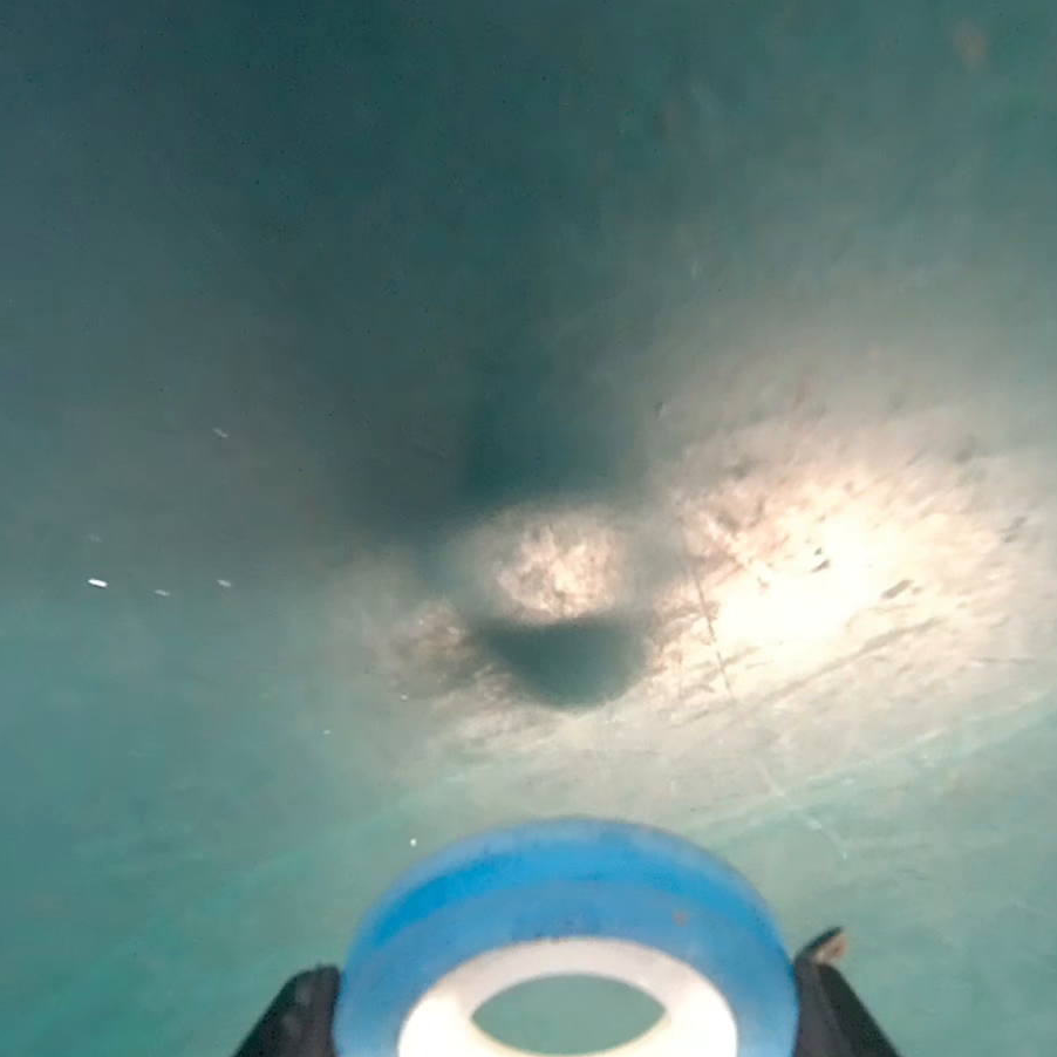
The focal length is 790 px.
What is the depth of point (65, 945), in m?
0.168
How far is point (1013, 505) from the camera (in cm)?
13.1
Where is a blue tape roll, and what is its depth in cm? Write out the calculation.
Location: (585, 890)
Endpoints: (340, 996), (796, 996)
Span in pixels = 796 − 340 = 456 px
Physical span ≈ 5.0 cm
Depth = focal length × physical span ÷ span in pixels = 790 × 5.0 ÷ 456 = 8.7 cm
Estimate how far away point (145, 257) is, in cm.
11.2
